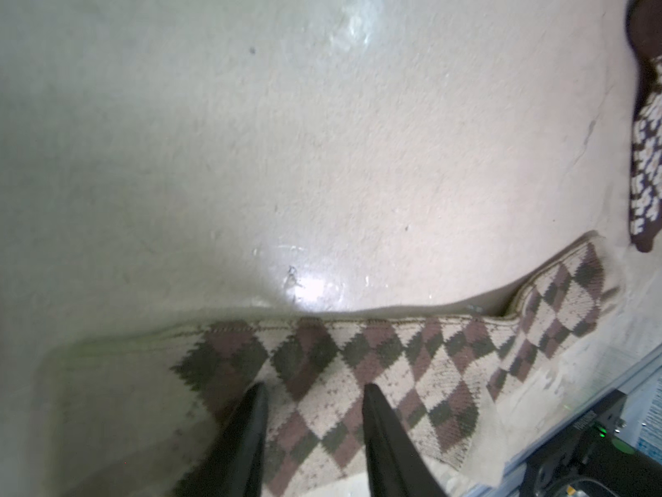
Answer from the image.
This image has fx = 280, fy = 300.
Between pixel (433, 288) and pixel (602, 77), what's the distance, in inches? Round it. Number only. 6
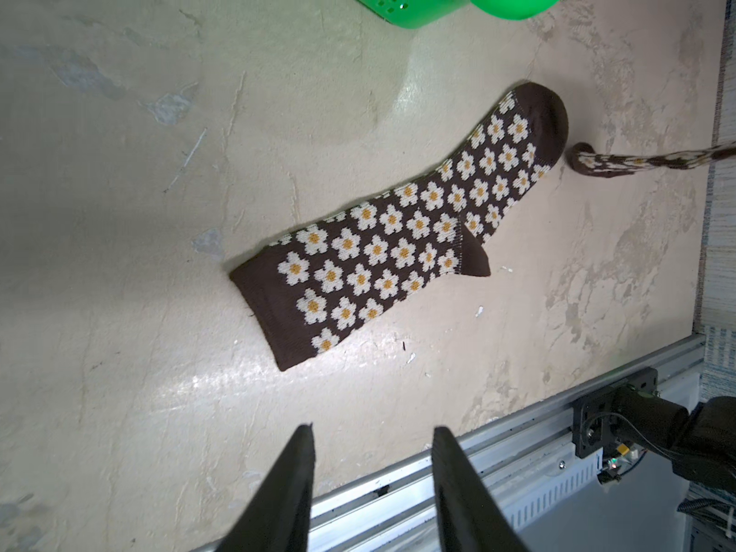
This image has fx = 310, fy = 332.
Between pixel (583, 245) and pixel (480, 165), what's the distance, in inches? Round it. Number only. 7
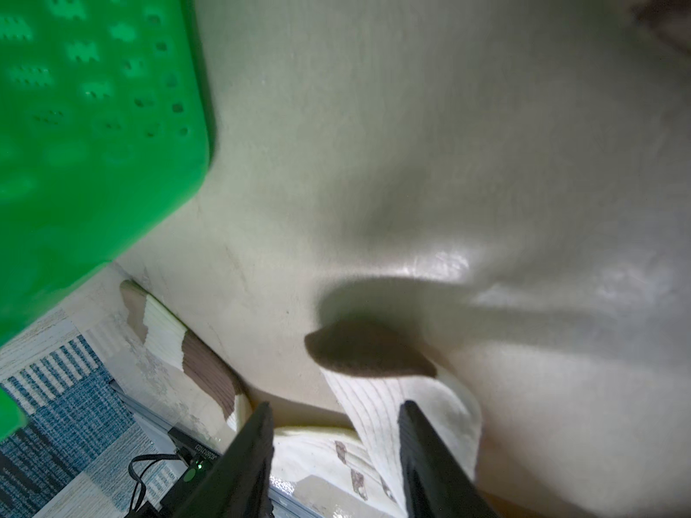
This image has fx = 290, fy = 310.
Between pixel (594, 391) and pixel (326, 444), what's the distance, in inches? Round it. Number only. 6
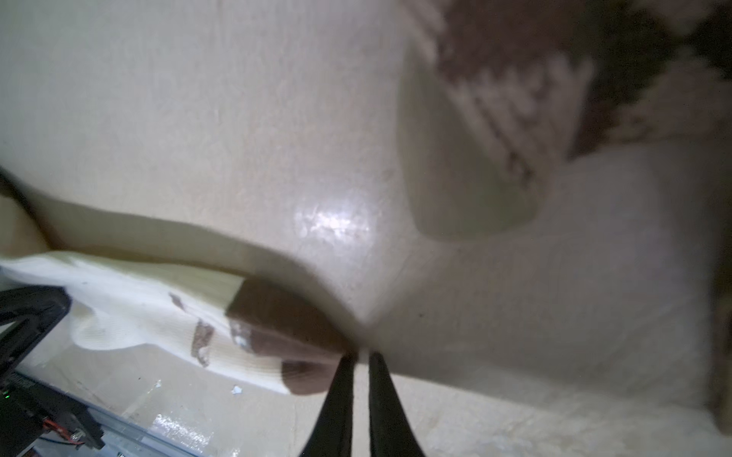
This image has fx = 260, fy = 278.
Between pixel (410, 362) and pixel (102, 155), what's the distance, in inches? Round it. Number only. 5
